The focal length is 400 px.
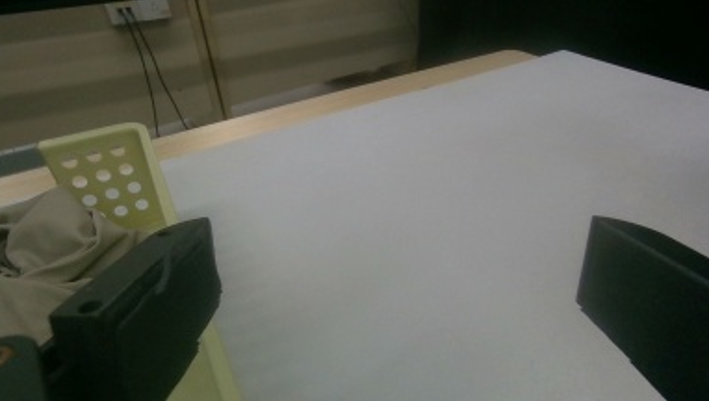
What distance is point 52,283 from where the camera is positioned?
215mm

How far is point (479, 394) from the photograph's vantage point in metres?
0.206

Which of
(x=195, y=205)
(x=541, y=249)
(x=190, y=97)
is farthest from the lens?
(x=190, y=97)

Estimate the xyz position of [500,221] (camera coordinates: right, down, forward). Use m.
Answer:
(0.115, 0.017, 0.317)

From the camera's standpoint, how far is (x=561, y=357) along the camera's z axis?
0.727 feet

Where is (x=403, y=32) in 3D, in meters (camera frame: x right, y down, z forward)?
(0.218, -0.742, 1.789)

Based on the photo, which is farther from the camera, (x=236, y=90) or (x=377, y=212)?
(x=236, y=90)

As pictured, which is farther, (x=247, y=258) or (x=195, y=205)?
(x=195, y=205)

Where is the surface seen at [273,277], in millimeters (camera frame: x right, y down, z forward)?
(-55, 53, 275)

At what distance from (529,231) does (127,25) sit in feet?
4.397

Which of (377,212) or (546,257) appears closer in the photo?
(546,257)

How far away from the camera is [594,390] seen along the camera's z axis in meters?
0.206

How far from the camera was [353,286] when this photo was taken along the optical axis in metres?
0.267

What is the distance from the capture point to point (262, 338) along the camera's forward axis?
0.236 m

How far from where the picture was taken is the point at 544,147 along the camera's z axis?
16.05 inches

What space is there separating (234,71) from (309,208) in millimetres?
1309

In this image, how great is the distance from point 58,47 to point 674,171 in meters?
1.437

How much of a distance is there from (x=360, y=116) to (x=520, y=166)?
0.188 meters

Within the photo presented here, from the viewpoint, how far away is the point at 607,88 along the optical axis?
0.518 m

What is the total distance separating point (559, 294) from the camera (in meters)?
0.257

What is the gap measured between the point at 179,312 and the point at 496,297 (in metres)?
0.224

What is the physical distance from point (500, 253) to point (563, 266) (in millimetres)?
42

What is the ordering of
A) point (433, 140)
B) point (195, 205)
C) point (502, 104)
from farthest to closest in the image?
point (502, 104) → point (433, 140) → point (195, 205)
